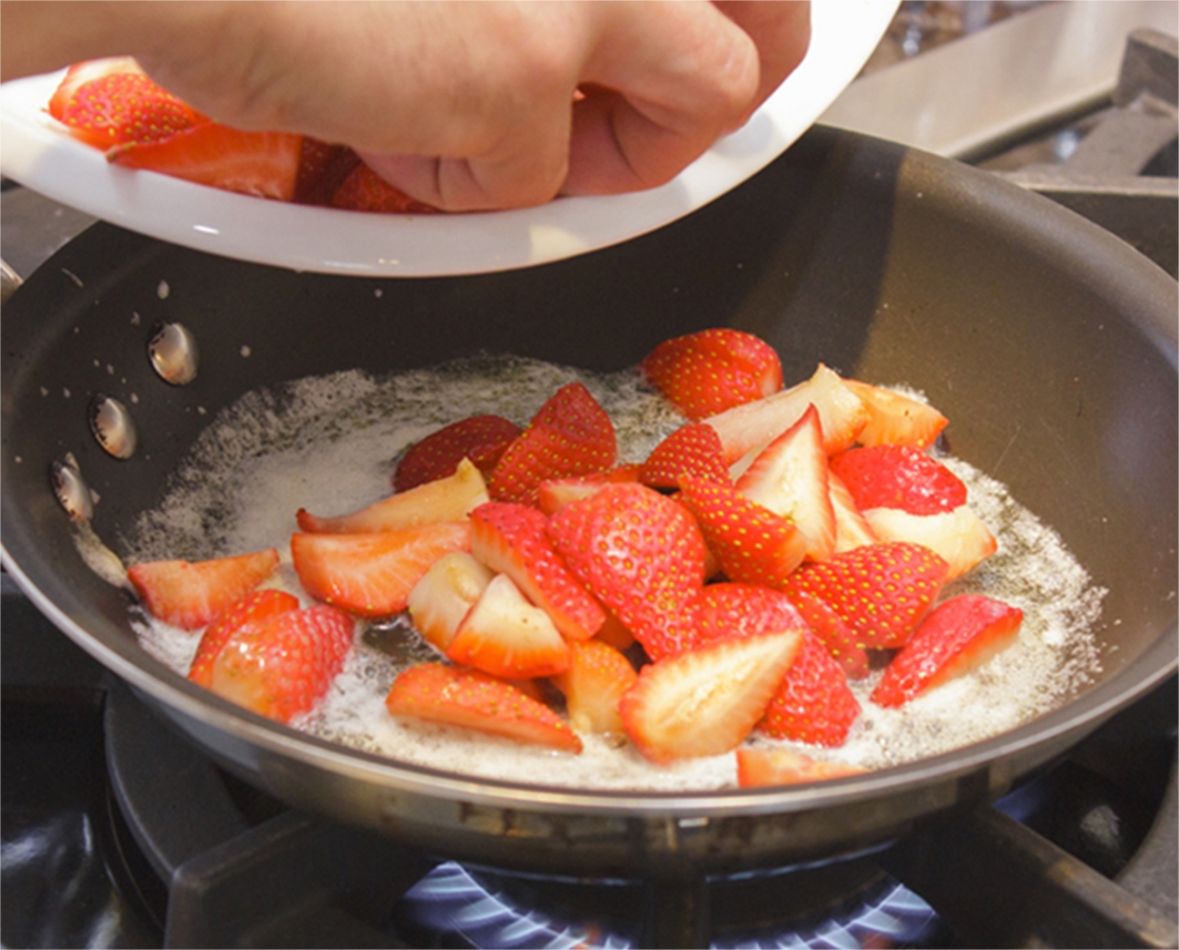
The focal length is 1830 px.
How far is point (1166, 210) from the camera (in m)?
0.51
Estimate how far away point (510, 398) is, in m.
0.47
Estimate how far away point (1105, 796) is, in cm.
38.5
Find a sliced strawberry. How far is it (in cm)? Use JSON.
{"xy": [476, 705], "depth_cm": 35.3}
